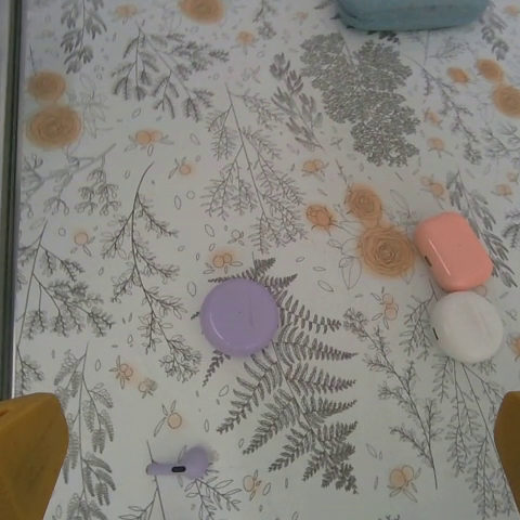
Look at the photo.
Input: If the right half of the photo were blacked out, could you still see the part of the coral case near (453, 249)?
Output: no
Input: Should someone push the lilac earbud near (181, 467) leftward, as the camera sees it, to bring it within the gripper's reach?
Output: no
